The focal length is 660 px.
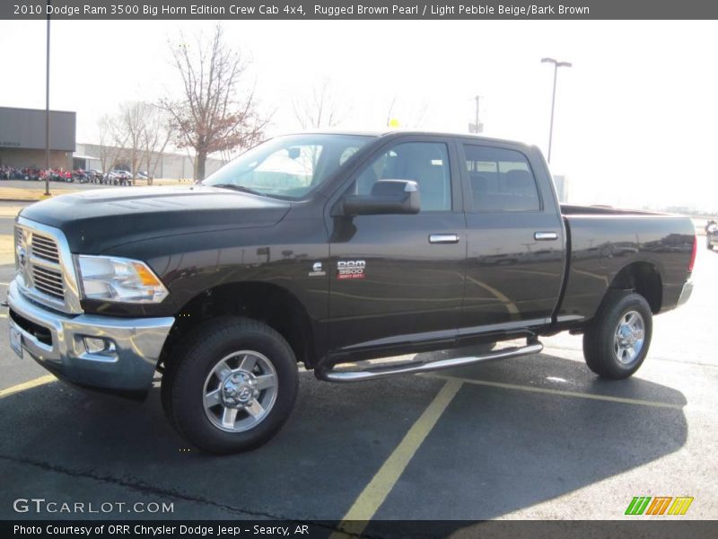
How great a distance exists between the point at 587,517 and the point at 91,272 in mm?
2940

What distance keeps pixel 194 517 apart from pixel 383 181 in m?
2.22

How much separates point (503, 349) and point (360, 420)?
1311 millimetres

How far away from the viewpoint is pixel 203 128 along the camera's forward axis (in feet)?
73.6

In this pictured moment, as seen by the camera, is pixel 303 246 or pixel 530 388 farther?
pixel 530 388

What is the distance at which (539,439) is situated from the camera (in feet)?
14.9

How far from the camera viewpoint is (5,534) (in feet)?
9.98

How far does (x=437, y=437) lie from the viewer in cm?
448

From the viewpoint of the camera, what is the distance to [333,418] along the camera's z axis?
189 inches

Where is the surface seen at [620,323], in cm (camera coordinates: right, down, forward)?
(241, 50, 609)

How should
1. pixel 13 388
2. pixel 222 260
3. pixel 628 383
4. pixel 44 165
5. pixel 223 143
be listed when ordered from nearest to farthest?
1. pixel 222 260
2. pixel 13 388
3. pixel 628 383
4. pixel 223 143
5. pixel 44 165

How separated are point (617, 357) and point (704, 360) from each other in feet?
5.27

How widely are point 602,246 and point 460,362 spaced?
1.91 m

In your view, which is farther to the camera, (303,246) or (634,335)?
(634,335)

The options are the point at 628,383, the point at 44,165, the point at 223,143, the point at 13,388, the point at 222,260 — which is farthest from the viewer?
the point at 44,165

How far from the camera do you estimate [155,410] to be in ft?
15.5

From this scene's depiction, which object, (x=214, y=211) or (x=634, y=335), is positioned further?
(x=634, y=335)

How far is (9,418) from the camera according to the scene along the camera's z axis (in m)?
4.37

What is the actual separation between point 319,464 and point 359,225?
1.51 meters

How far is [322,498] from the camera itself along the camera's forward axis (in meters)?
3.54

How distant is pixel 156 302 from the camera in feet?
11.8

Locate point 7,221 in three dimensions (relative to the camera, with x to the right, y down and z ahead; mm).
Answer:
(-10030, -1371, 18875)

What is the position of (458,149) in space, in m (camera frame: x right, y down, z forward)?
(0.75, -0.91, 5.02)
